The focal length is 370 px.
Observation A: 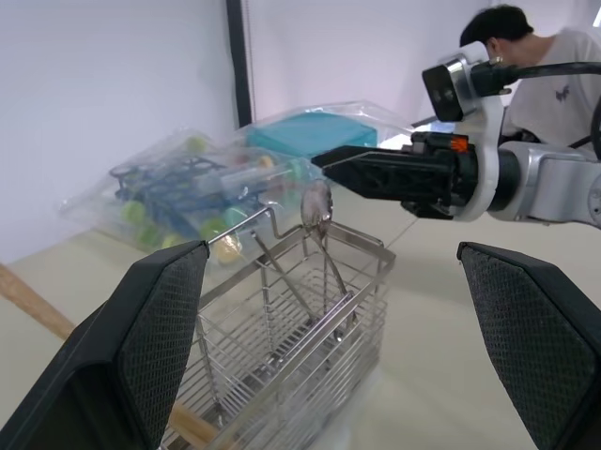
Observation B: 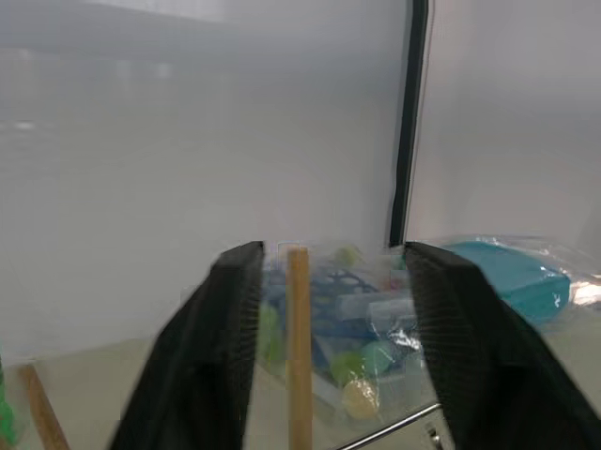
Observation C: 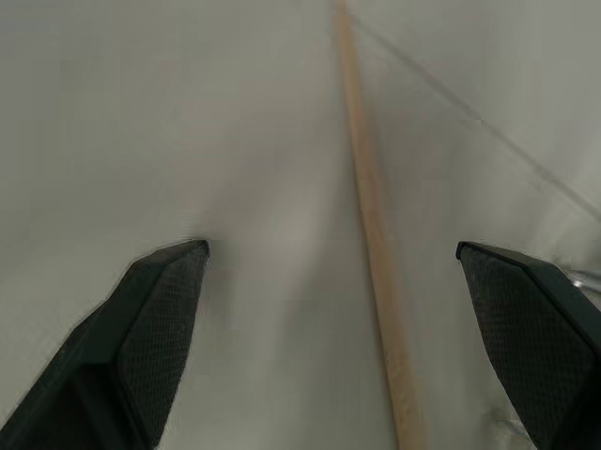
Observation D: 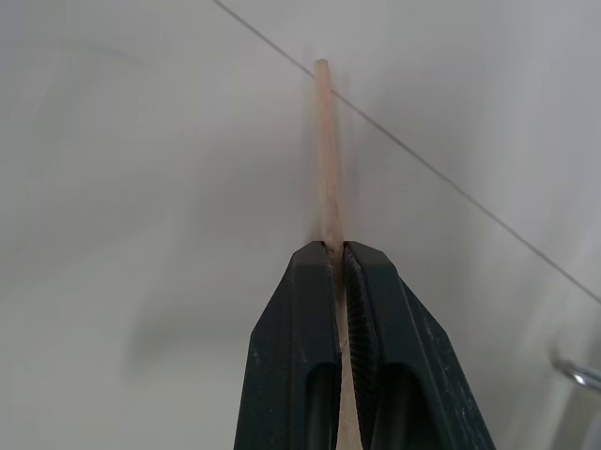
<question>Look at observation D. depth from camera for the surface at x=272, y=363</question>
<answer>61 mm</answer>
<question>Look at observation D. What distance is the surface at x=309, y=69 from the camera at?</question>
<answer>112 mm</answer>
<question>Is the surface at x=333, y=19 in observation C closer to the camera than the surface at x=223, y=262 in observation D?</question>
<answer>no</answer>
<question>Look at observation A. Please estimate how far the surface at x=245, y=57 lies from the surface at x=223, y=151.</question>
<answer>434 mm</answer>
